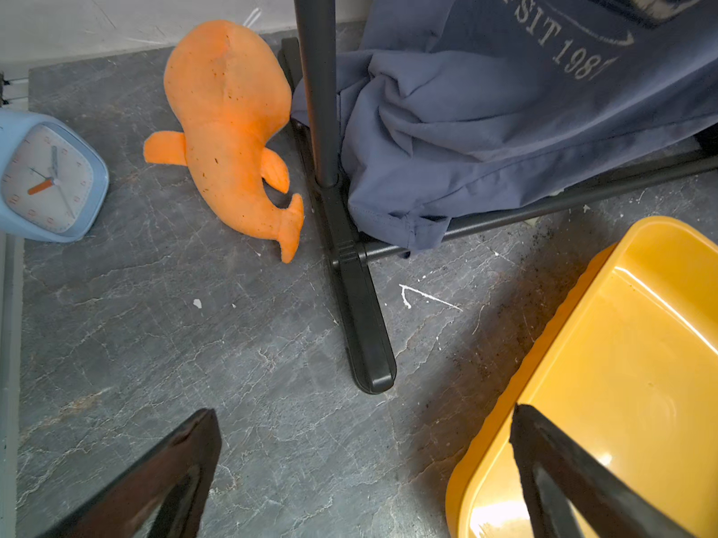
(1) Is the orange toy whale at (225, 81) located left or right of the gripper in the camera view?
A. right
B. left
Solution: B
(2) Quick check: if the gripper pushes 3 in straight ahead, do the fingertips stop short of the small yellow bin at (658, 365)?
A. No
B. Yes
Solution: B
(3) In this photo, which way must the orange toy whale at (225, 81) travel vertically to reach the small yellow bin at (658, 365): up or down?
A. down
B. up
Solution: A
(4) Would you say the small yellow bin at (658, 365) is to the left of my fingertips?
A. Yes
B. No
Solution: B
